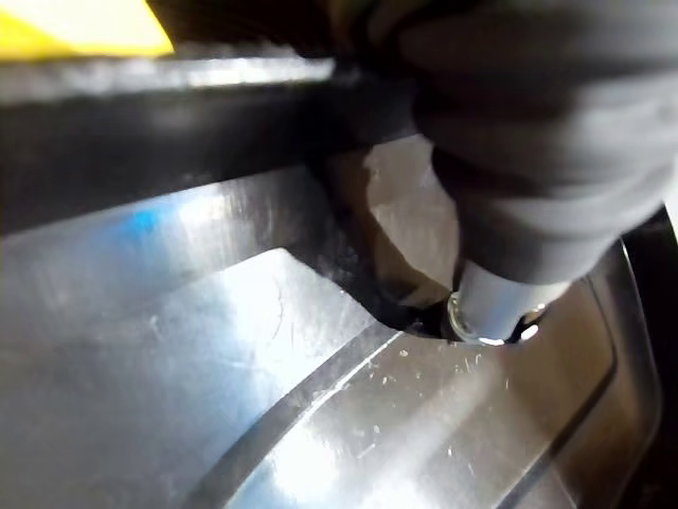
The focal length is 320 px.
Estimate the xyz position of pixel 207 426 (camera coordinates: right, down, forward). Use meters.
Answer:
(-0.042, 0.049, 0.096)

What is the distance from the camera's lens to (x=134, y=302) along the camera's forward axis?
91 mm

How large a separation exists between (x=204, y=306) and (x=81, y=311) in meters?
0.030

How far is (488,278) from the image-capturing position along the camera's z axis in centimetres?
7.6

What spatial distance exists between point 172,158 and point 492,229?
0.234 feet

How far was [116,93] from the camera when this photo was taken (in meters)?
0.047

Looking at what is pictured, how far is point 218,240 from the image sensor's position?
0.329ft

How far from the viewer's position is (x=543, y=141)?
4.9 centimetres

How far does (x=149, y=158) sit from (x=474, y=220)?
70mm

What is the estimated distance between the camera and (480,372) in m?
0.136

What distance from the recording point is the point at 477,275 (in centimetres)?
7.7

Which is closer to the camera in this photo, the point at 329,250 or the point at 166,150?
the point at 166,150

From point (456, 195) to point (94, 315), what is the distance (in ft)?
0.316

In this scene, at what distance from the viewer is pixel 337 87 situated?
0.216ft

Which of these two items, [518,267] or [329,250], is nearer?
[518,267]

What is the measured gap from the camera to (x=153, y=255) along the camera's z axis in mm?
93

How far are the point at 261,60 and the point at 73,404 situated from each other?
9.5 cm

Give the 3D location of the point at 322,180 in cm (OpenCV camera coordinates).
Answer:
(-0.9, -3.0, 11.5)

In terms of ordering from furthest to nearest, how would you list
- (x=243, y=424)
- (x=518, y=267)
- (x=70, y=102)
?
(x=243, y=424)
(x=518, y=267)
(x=70, y=102)

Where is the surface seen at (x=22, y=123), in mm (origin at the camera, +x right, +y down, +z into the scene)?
(-46, -20, 45)

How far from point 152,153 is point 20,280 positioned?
0.051 meters

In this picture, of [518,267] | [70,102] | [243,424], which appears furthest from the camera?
[243,424]
